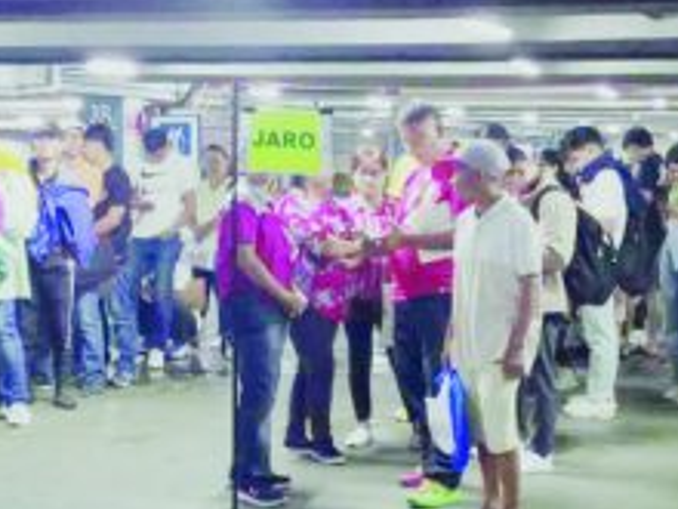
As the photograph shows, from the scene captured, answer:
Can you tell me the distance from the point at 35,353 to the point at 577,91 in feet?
39.7

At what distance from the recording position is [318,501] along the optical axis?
22.0 ft

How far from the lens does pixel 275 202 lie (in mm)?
7492

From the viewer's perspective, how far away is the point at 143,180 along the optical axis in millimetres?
10176

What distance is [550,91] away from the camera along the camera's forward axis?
20.1 meters

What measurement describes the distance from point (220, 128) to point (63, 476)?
1142 cm

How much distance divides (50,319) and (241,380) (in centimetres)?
336

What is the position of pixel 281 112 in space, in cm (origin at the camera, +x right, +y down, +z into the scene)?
(-33, -81, 789)

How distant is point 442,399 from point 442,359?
97cm

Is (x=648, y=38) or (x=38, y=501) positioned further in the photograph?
(x=648, y=38)

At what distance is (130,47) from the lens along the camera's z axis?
1430cm

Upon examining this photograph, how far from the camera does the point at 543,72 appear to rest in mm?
16655

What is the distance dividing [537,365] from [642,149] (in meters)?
3.04

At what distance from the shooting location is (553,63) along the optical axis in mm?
15764

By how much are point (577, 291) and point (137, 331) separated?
3.85 metres

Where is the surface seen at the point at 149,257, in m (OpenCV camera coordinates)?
(-1.43, 0.02, 10.47)

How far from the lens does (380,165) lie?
906 centimetres

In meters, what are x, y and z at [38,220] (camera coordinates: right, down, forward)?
(-1.97, -0.22, 9.06)

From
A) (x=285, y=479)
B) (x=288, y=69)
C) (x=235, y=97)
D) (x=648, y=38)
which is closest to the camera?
(x=235, y=97)

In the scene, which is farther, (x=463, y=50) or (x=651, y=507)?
(x=463, y=50)

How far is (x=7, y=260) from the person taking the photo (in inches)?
327

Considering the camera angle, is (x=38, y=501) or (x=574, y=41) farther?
(x=574, y=41)

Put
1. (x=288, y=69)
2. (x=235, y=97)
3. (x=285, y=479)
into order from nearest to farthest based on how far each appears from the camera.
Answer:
(x=235, y=97)
(x=285, y=479)
(x=288, y=69)
